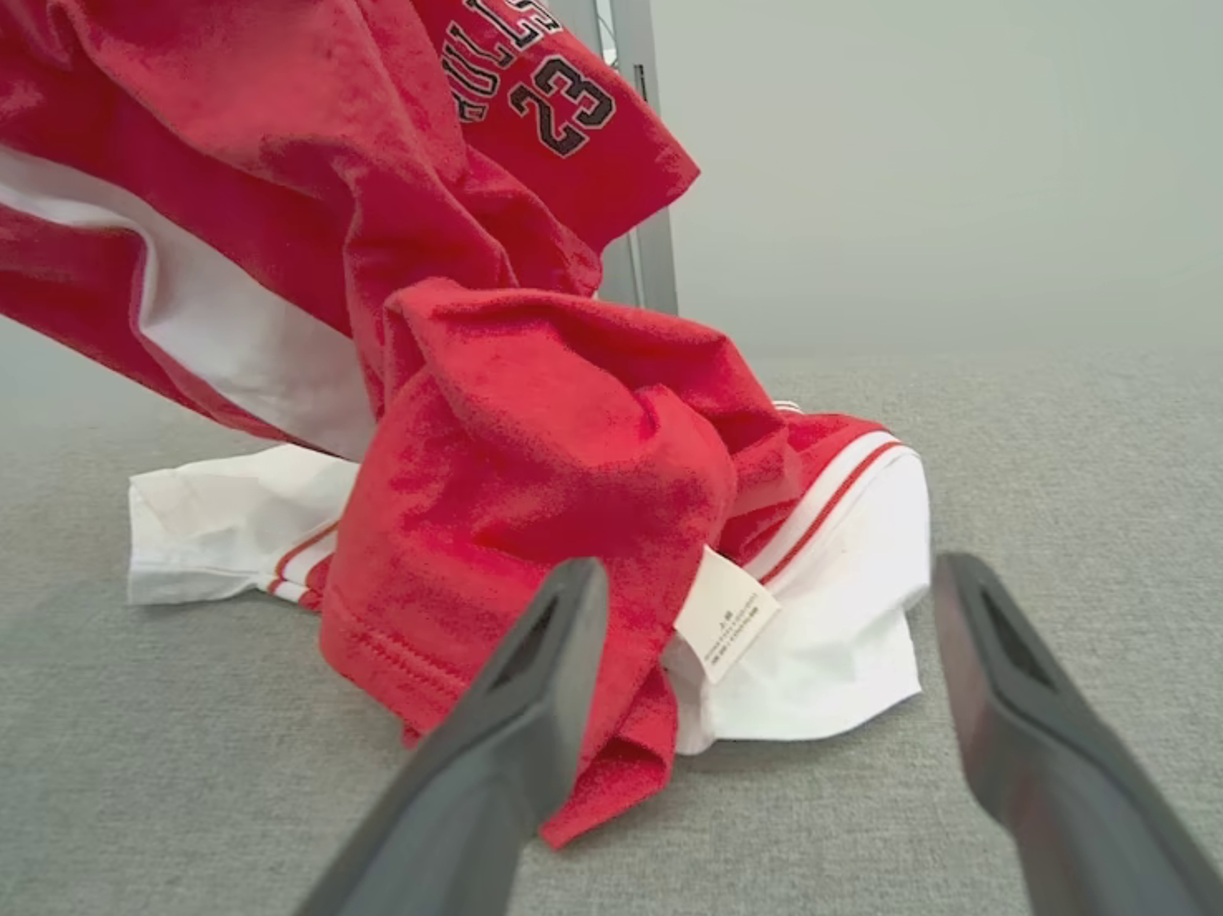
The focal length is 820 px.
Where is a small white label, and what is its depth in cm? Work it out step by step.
Pixel: (731, 605)
Edges: (688, 644), (747, 573)
Size in the image = √((747 - 688)² + (644 - 573)²) = 92 px
Real size ≈ 2.6 cm
Depth = focal length · real size / size in the image = 820 · 2.6 / 92 = 23.2 cm
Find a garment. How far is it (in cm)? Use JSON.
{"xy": [246, 141], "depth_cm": 19.3}
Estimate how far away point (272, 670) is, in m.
0.28
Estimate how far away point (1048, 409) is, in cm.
41.5
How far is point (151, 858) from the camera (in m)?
0.23
